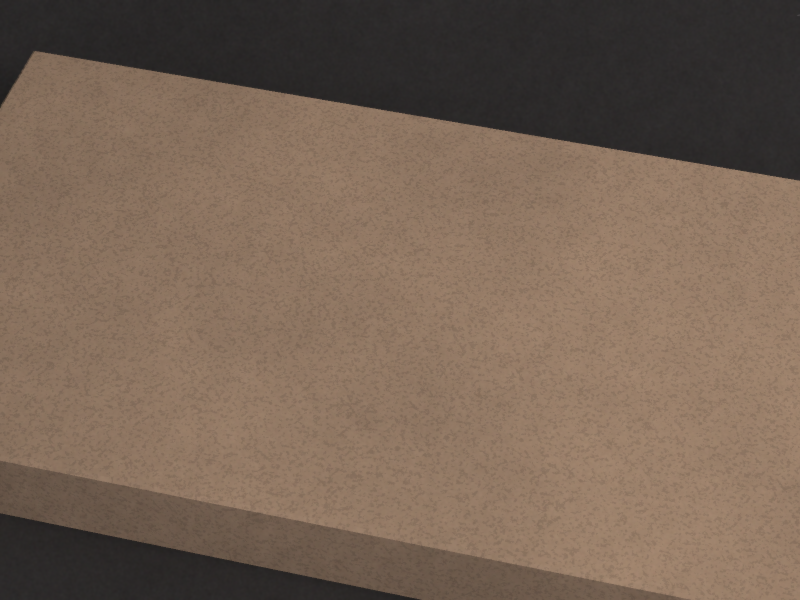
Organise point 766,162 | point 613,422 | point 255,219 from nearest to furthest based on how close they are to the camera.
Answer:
point 613,422 < point 255,219 < point 766,162

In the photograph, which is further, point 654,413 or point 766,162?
point 766,162

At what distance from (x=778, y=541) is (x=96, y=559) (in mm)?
148

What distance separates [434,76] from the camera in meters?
0.572

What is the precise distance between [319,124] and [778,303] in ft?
0.417

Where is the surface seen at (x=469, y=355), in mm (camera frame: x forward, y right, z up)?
(466, 16, -13)

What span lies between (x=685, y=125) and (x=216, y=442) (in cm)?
18.3

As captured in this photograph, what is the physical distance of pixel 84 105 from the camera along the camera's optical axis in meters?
0.527

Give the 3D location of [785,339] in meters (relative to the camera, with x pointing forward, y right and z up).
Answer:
(0.472, 0.090, -0.009)

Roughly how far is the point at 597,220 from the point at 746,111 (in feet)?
0.283

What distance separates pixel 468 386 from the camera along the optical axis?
45.9cm

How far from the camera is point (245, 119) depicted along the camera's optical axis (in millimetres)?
524

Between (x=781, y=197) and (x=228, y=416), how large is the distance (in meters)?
0.154

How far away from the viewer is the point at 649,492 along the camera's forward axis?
438 millimetres

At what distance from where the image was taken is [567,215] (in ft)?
1.644

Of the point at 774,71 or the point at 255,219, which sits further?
the point at 774,71

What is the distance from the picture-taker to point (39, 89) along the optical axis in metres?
0.531

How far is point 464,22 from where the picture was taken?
59.0 centimetres

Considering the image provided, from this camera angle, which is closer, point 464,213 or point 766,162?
point 464,213

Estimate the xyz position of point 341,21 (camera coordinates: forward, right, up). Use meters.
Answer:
(0.589, -0.017, 0.081)

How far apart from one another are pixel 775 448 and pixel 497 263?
8.3 centimetres

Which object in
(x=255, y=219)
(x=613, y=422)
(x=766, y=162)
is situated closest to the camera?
(x=613, y=422)

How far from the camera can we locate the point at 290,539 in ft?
1.430
